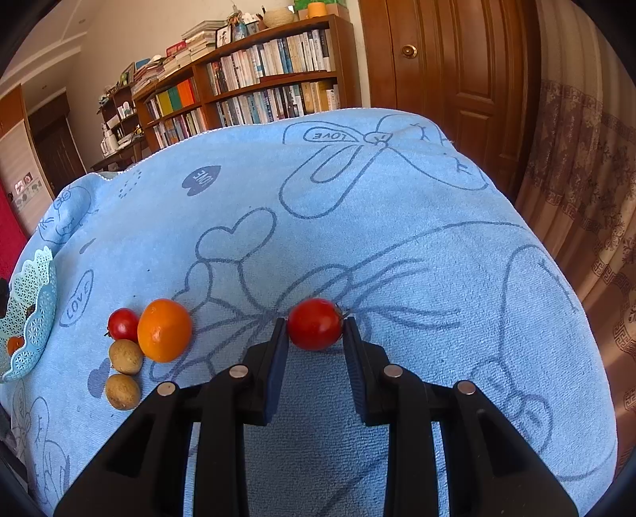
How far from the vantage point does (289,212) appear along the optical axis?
21.3cm

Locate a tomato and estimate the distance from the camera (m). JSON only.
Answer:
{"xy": [315, 324], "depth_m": 0.107}

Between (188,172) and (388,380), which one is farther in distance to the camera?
(188,172)

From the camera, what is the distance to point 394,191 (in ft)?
0.717

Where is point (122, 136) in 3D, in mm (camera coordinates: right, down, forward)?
(-1909, -1238, 1602)

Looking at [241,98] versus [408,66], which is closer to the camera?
[408,66]

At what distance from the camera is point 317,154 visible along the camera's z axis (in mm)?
282

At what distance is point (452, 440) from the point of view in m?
0.050

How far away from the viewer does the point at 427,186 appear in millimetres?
220

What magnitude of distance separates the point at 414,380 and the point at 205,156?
41.6cm

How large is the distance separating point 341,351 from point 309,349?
0.024 metres

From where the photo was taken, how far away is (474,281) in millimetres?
142

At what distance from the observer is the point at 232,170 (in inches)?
12.15

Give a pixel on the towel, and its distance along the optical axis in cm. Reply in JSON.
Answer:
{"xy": [398, 223], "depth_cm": 19.0}

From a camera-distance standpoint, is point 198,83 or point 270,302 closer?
point 270,302

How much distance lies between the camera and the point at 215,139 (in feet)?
1.237

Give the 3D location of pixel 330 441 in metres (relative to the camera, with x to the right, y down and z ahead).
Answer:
(0.007, 0.086, 0.095)

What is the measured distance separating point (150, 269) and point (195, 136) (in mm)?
328

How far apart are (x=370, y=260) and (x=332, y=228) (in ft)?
0.144
